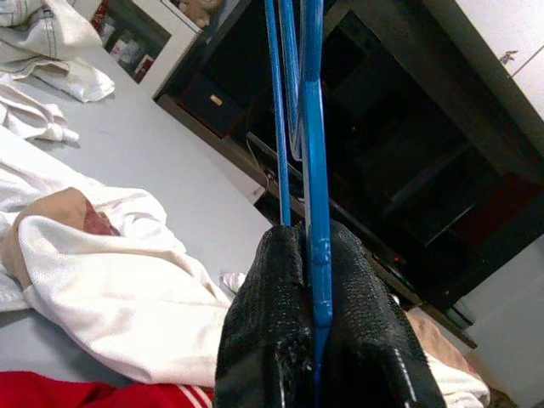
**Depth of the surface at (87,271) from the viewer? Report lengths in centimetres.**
20.1 centimetres.

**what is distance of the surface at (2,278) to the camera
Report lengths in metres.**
0.225 metres.

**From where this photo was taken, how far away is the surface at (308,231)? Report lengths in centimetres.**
6.8 centimetres.

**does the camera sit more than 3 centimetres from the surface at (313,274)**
Yes.

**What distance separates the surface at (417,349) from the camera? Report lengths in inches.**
2.2 inches.

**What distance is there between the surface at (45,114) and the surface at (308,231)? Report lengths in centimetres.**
41.7 centimetres.

